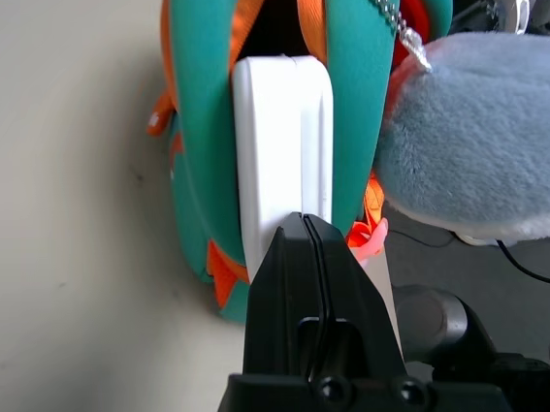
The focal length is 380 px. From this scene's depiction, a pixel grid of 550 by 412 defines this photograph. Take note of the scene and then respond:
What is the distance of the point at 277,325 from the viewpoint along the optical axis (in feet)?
0.268

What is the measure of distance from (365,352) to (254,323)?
0.024 meters

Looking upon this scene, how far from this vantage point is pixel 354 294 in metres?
0.091

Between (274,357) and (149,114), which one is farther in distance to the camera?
(149,114)

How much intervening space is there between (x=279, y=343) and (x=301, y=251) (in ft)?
0.102

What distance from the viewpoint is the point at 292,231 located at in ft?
0.368

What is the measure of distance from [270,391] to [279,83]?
0.308ft

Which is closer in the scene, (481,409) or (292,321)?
(481,409)

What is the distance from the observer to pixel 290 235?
0.110m

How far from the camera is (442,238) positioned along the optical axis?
1339 mm

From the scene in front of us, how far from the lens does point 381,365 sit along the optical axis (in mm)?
75

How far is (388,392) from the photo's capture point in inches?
2.42

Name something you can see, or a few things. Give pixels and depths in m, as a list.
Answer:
- case (280,146): 0.128 m

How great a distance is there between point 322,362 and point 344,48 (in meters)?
0.099

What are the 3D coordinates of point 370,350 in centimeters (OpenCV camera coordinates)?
(1.9, 2.9, 7.7)

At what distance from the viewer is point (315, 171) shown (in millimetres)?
128

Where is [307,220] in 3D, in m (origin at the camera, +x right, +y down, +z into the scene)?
(0.010, 0.005, 0.121)

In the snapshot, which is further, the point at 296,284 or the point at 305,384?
the point at 296,284
